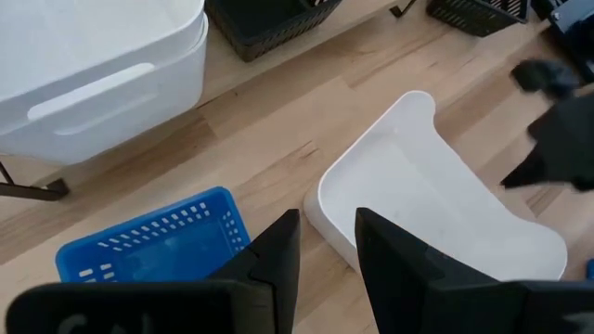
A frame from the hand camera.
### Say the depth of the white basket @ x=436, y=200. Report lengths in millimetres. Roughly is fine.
323 mm.

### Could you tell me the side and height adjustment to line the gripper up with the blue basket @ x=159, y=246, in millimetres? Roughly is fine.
Left 128 mm, down 90 mm.

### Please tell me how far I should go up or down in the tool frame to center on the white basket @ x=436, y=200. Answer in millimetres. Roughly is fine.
Down 86 mm.

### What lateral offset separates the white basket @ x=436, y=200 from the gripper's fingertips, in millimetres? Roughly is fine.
Right 136 mm.

